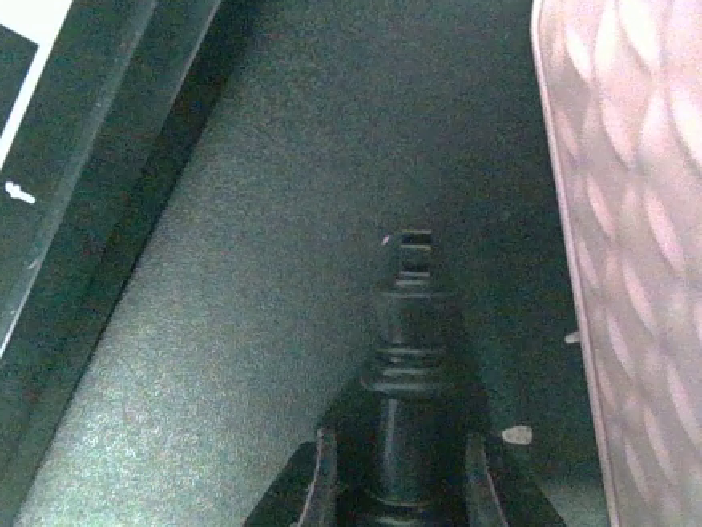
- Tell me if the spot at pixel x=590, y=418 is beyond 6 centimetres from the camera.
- yep
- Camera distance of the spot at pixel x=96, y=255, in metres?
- It's 0.078 metres away.
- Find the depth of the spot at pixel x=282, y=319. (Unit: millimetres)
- Looks like 92 millimetres.
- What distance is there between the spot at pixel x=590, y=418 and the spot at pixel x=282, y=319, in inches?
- Around 1.9 inches.
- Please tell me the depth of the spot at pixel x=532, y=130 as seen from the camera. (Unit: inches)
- Its depth is about 3.3 inches.
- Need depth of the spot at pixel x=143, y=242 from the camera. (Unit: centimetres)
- Maybe 8.6 centimetres.
